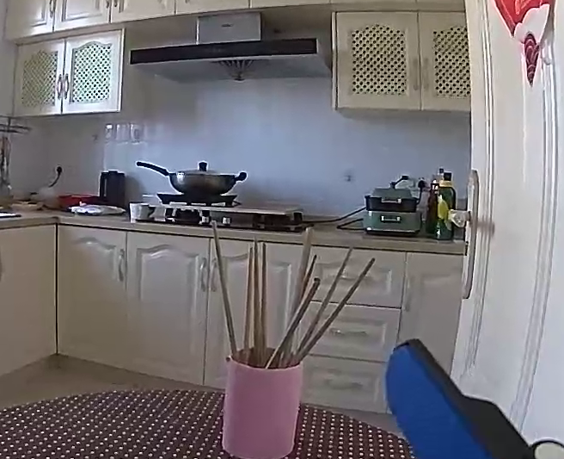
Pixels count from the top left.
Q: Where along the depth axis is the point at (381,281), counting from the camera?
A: 198 centimetres.
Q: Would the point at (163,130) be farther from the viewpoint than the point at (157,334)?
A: Yes.
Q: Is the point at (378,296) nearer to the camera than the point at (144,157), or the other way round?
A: The point at (378,296).
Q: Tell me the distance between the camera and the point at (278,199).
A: 257 centimetres.
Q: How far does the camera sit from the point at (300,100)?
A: 250 centimetres.
